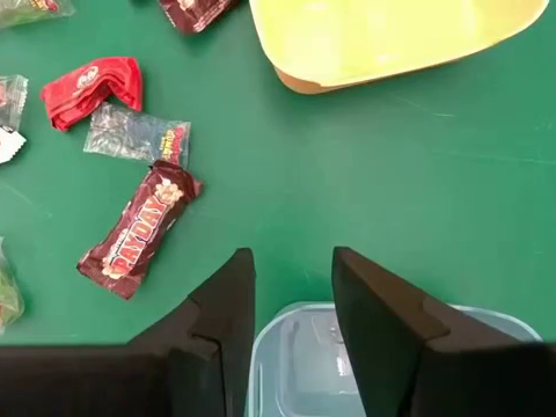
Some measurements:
Which way should someone move the brown bar @ (137,227) so it appears centred left-to-right in the photo, with the camera unchanged?
[A] left
[B] right
Answer: [B]
Choose up or down. In the frame, which way is the teal tray @ (309,368) from the brown bar @ (137,227)?
[A] up
[B] down
Answer: [B]
Along the horizontal axis of the image, is the teal tray @ (309,368) left or right of the brown bar @ (137,227)?
[A] right
[B] left
Answer: [A]
